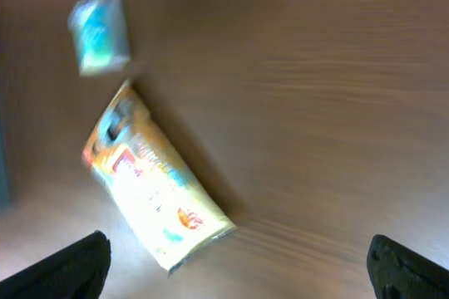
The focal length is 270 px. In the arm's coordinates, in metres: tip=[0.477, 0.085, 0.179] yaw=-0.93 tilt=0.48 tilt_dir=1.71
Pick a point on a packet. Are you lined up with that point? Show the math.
Packet: pixel (176, 219)
Spot straight below the gripper: (319, 150)
Gap right in the image ≈ -0.154 m
Gap up in the image ≈ -0.093 m
Image right, in the arm's axes = (cos(yaw), sin(yaw)) = (cos(-0.93), sin(-0.93)) = (0.598, -0.802)
Image up, in the arm's axes = (-sin(yaw), cos(yaw)) = (0.802, 0.598)
Move = gap right × image right + gap up × image up = -0.154 × (0.598, -0.802) + (-0.093) × (0.802, 0.598) = (-0.167, 0.068) m
Goal = tip + move = (0.477, 0.085) + (-0.167, 0.068) = (0.310, 0.153) m
Distance to move = √((-0.167)² + 0.068²) = 0.180 m
Lined up (within 0.02 m)? 0.180 ≥ 0.02, so no
